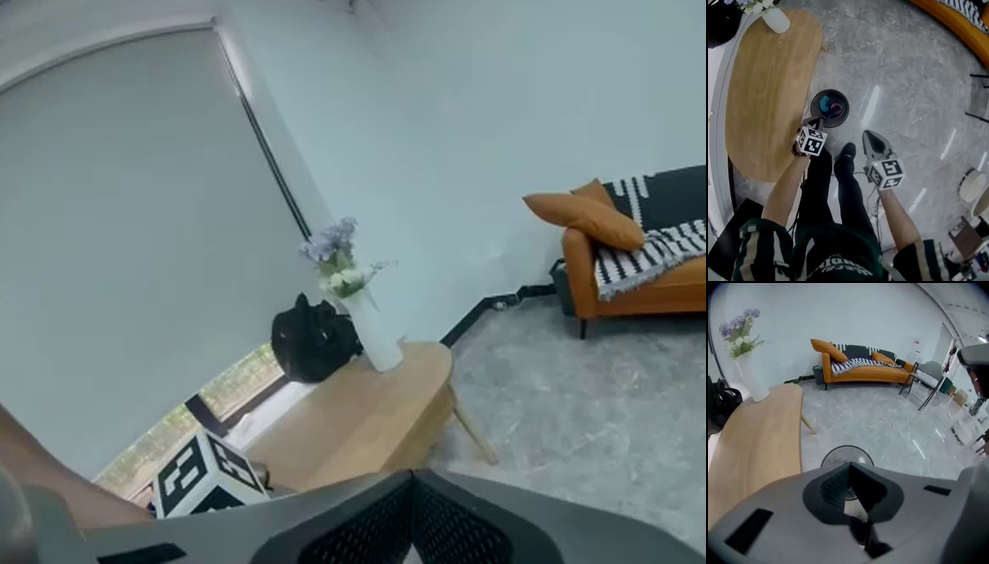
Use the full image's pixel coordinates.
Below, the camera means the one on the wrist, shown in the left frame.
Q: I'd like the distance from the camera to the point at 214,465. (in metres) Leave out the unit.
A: 0.151
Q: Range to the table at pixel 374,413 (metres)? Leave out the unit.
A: 0.529
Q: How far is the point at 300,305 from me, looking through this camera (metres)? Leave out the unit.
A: 1.095
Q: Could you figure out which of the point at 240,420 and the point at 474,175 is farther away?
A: point at 474,175
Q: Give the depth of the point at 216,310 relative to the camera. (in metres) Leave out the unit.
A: 1.141
